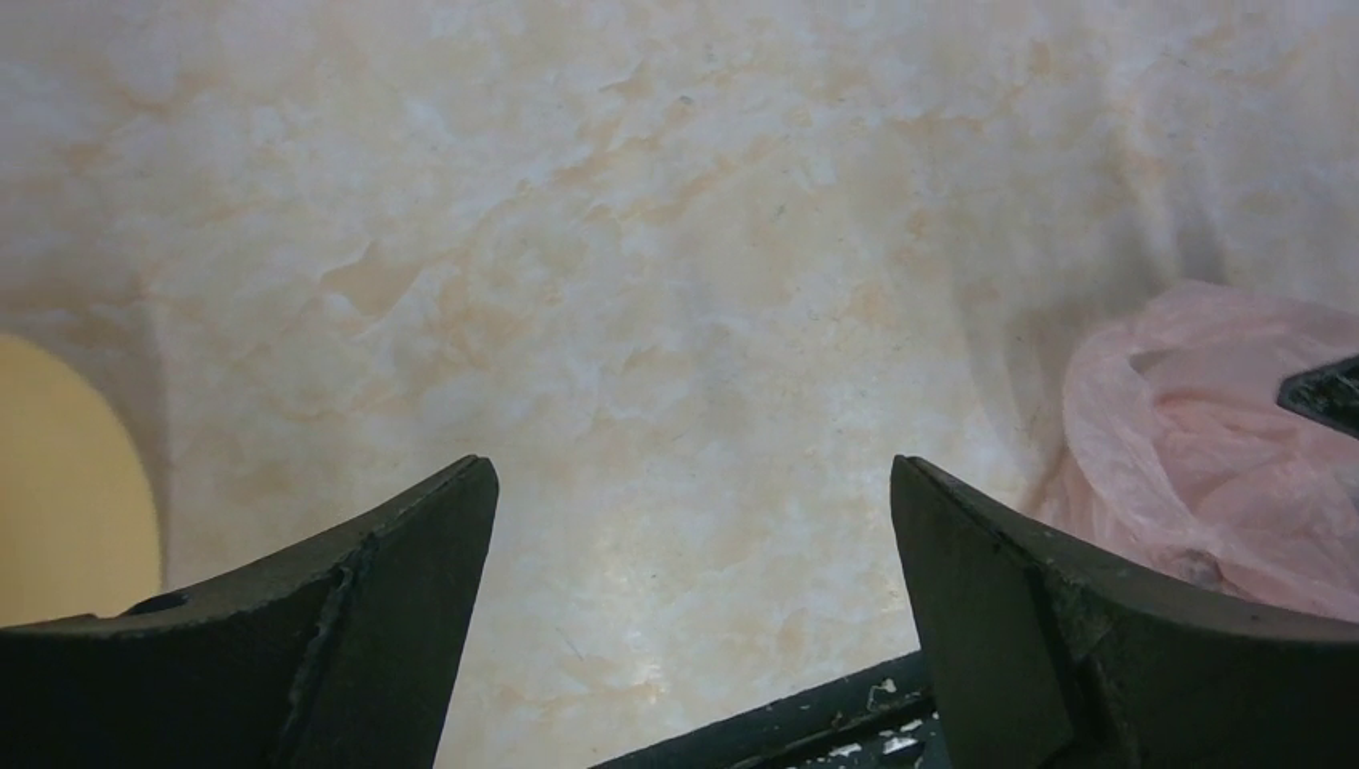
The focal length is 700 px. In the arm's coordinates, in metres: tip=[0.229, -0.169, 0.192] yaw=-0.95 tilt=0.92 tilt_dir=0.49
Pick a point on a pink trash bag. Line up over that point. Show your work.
Pink trash bag: pixel (1205, 484)
Where the gripper would land: (626, 442)
Gap right in the picture ≈ 0.292 m
Gap up in the picture ≈ -0.021 m
Picture right, in the arm's axes = (cos(yaw), sin(yaw)) = (cos(-0.95), sin(-0.95)) = (0.582, -0.813)
Picture up, in the arm's axes = (-sin(yaw), cos(yaw)) = (0.813, 0.582)
Move = gap right × picture right + gap up × picture up = 0.292 × (0.582, -0.813) + (-0.021) × (0.813, 0.582) = (0.153, -0.250) m
New position = tip + move = (0.229, -0.169) + (0.153, -0.250) = (0.382, -0.419) m
Length of the move = √(0.153² + (-0.250)²) = 0.293 m
Lined up to begin with (within 0.02 m)? 0.293 ≥ 0.02, so no
